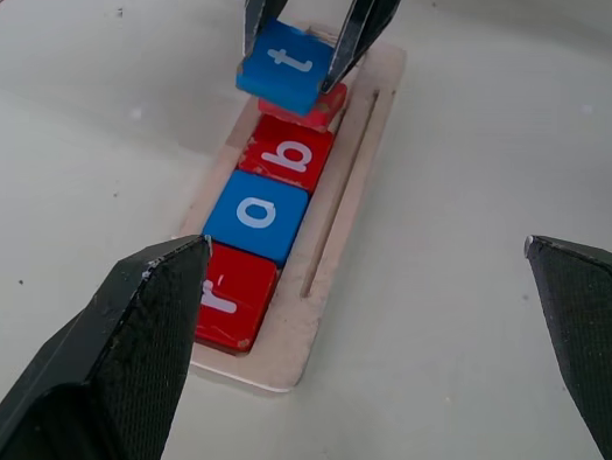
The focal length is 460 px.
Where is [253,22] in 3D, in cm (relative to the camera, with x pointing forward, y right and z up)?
(17.6, -2.0, 8.0)

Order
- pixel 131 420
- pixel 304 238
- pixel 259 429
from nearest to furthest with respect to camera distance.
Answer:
1. pixel 131 420
2. pixel 259 429
3. pixel 304 238

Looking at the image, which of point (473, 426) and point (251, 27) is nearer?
point (473, 426)

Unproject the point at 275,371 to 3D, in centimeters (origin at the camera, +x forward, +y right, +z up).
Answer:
(15.3, -1.0, -4.6)

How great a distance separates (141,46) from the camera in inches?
8.84

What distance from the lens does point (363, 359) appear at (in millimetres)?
160

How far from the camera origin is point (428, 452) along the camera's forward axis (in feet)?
0.478

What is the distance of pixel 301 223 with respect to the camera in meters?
0.176

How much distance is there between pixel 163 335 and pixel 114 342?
0.049 ft

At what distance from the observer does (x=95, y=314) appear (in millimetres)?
67

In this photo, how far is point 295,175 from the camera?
0.183 m

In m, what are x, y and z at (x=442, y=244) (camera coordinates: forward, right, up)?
(0.182, 0.054, -0.006)

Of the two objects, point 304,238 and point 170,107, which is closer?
point 304,238

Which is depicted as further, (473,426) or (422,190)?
(422,190)

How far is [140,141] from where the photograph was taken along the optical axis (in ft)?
0.657

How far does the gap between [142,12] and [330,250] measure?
0.161 meters

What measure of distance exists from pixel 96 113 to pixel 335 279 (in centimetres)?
12.9

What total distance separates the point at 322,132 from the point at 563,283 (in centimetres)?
12.6

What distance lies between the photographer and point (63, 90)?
0.686ft

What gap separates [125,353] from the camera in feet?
0.214

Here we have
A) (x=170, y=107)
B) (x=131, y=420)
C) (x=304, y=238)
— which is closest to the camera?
(x=131, y=420)

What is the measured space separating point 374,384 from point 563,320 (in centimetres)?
8.2

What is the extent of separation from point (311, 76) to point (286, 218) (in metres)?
0.056
